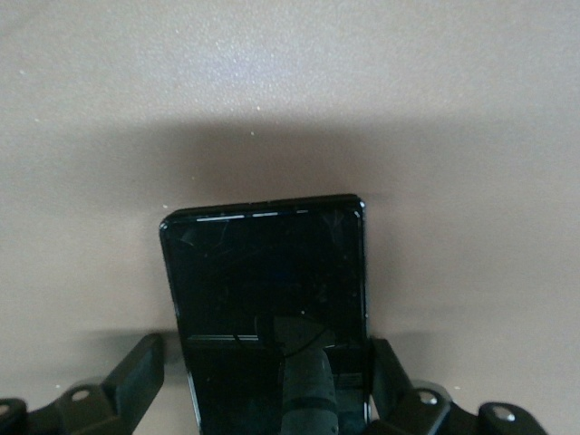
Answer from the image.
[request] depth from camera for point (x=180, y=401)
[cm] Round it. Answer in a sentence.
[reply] Seen from the camera, point (x=180, y=401) lies at a depth of 15 centimeters.
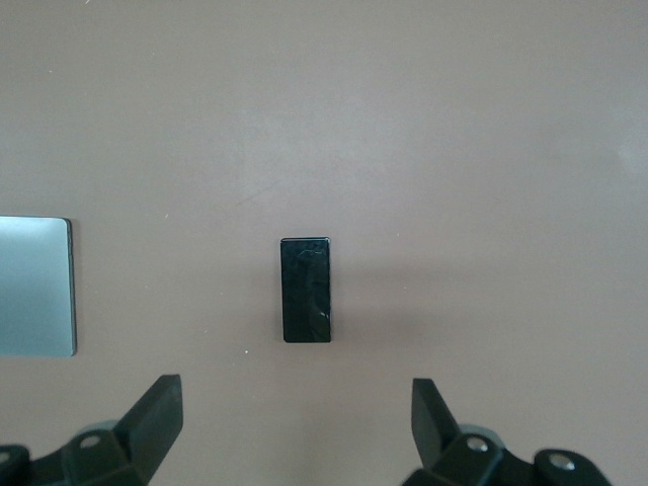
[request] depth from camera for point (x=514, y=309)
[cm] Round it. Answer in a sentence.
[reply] Seen from the camera, point (x=514, y=309) lies at a depth of 58 centimeters.
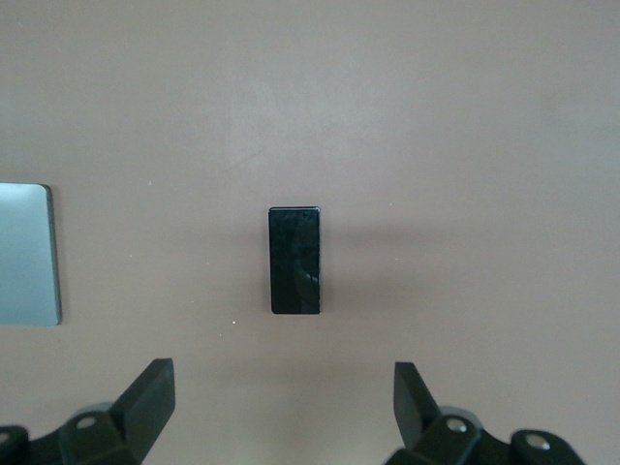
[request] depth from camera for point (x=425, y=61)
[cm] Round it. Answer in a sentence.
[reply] Seen from the camera, point (x=425, y=61) lies at a depth of 49 centimeters.
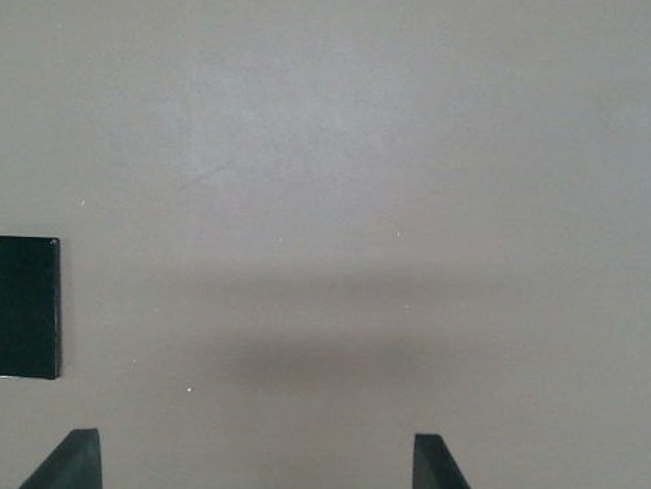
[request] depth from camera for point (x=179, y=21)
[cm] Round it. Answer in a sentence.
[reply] Seen from the camera, point (x=179, y=21) lies at a depth of 54 centimeters.
